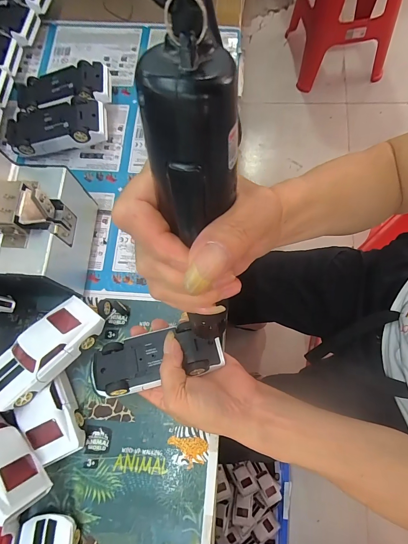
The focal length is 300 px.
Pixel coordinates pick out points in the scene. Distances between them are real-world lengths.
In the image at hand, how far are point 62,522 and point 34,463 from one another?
66 mm

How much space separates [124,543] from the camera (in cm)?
27.6

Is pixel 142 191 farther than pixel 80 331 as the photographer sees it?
No

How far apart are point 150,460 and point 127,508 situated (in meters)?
0.052

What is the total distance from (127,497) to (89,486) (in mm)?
43

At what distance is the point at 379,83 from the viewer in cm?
141.4

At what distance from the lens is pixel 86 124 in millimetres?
424

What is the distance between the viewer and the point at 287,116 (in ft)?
4.799

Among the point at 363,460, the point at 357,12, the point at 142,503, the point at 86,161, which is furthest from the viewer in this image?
the point at 357,12

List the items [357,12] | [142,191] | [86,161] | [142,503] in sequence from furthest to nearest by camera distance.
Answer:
[357,12]
[86,161]
[142,503]
[142,191]

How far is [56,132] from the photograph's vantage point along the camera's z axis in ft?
1.400

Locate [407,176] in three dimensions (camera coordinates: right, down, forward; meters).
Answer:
(0.213, -0.095, 0.306)

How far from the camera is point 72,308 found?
0.332 m

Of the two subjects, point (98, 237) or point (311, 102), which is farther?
point (311, 102)

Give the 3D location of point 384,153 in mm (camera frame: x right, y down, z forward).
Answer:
(196, -123, 323)

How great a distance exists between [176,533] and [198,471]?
6.2 cm

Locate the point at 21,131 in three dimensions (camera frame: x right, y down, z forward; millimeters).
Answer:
(-238, -177, 442)

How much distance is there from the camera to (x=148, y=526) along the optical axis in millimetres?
278

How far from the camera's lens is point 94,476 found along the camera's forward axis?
301 mm

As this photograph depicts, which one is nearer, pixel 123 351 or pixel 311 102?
pixel 123 351

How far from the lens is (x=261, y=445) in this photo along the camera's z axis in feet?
0.823

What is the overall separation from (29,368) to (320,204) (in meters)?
0.320

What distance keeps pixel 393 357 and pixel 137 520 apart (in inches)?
15.37
